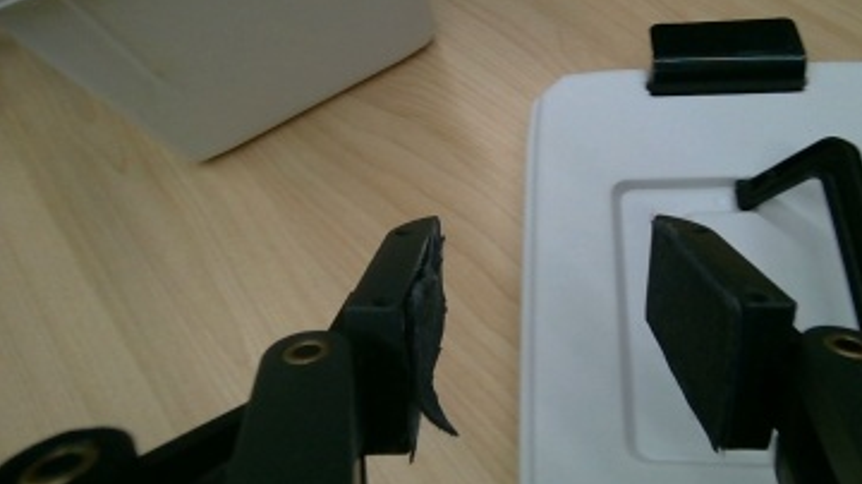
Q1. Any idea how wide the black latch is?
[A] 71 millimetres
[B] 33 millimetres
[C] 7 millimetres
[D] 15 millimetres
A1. [B] 33 millimetres

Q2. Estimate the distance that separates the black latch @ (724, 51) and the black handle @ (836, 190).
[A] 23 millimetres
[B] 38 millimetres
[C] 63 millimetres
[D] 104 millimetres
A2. [D] 104 millimetres

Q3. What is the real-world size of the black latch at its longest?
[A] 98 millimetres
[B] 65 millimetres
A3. [B] 65 millimetres

